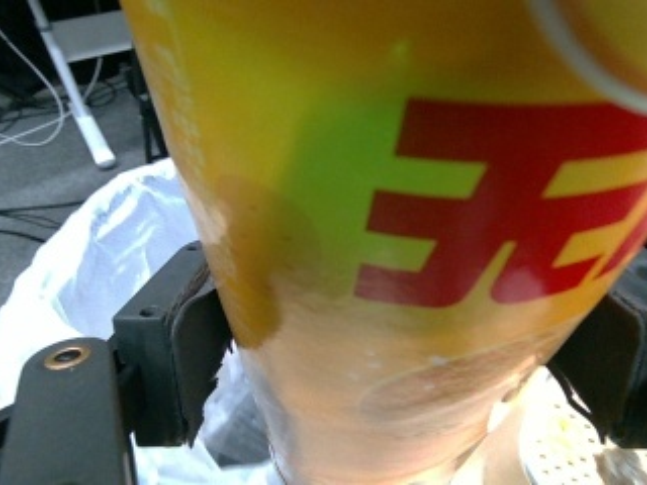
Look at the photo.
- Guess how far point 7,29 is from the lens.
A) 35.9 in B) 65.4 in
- B) 65.4 in
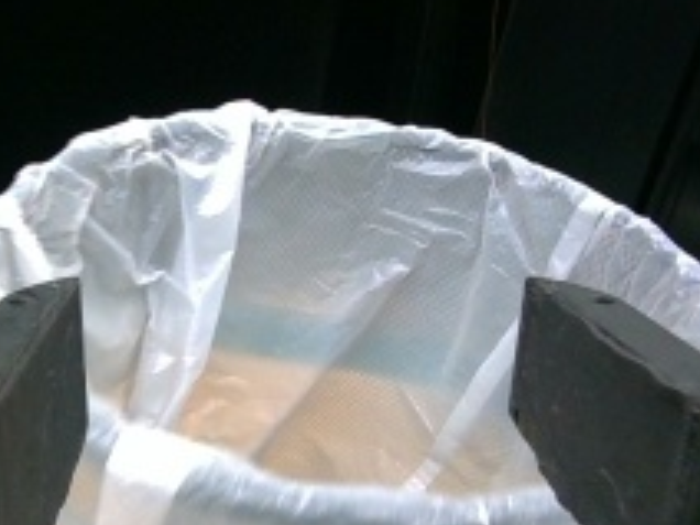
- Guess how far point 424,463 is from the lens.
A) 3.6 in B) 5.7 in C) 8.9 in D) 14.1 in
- D) 14.1 in
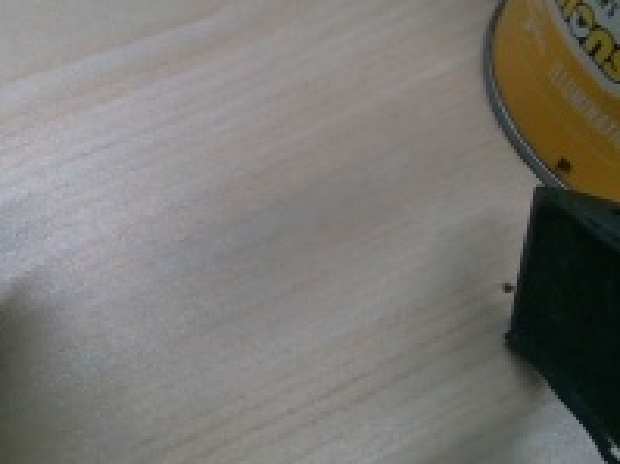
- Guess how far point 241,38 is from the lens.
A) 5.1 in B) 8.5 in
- A) 5.1 in
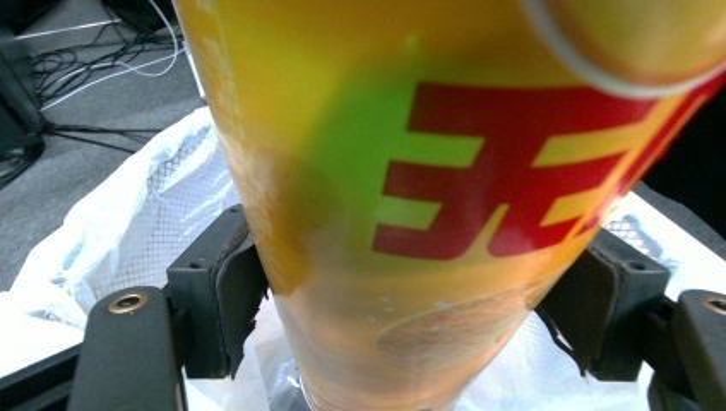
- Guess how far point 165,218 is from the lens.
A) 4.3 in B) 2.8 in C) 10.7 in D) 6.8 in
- D) 6.8 in
